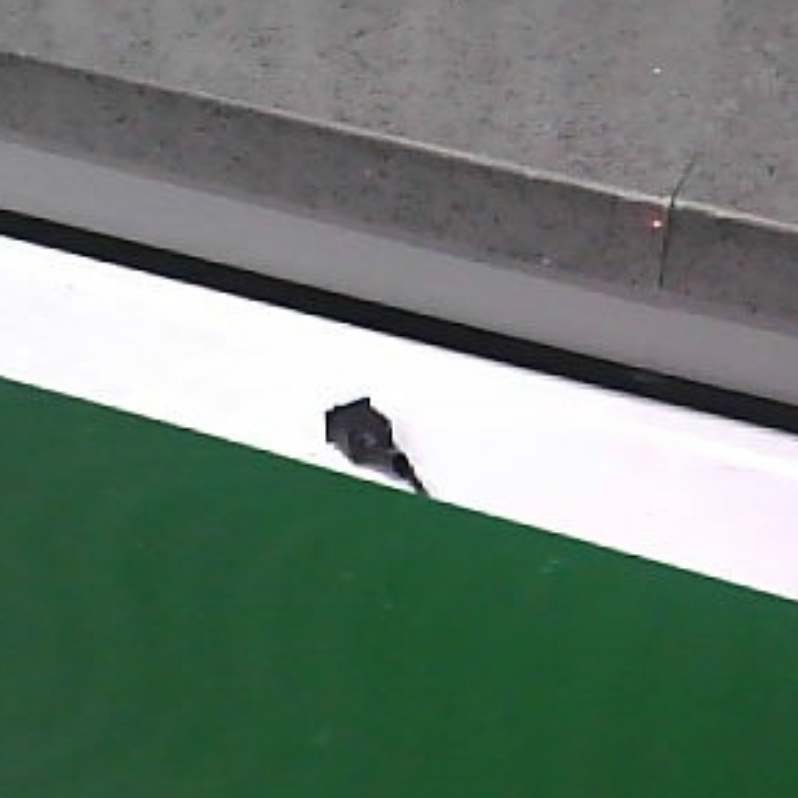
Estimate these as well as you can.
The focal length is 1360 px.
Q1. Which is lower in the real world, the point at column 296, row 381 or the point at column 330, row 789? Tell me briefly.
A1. The point at column 296, row 381 is lower.

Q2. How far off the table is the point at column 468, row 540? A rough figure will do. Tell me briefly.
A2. Its height is 7 centimetres.

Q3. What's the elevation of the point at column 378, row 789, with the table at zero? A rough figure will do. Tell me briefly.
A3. It's 7 centimetres up.

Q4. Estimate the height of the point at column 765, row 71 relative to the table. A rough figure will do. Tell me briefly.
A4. It's 9 centimetres up.

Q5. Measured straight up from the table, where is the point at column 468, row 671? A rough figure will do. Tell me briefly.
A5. Its height is 7 centimetres.

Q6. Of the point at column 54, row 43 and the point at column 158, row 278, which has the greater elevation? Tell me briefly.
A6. The point at column 54, row 43 is higher.

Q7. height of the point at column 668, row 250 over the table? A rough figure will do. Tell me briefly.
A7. It's 7 centimetres up.

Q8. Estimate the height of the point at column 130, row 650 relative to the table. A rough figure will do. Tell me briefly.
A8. Its height is 7 centimetres.

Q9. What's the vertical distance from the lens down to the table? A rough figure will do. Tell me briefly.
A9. It's 34 centimetres up.

